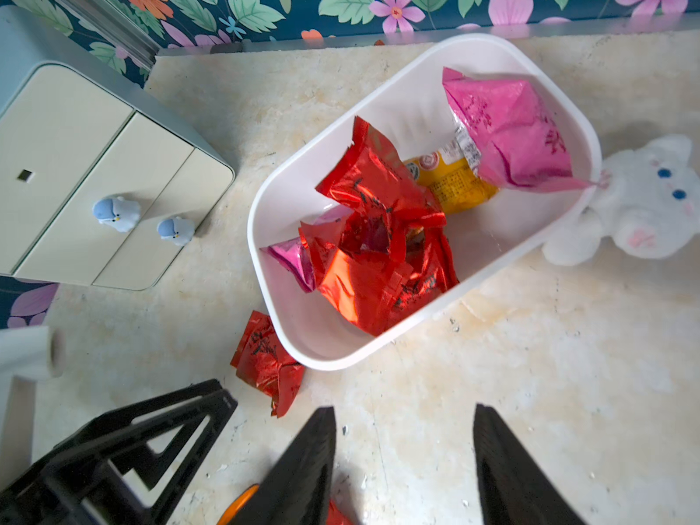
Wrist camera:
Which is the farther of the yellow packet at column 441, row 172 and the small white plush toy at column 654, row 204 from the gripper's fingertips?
the small white plush toy
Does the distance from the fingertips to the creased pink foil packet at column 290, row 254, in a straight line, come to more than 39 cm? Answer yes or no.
no
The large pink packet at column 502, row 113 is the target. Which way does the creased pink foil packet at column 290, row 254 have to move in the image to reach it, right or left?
right
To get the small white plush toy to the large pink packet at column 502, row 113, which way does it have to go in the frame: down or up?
up
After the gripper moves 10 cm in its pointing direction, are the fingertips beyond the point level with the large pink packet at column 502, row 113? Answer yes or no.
no
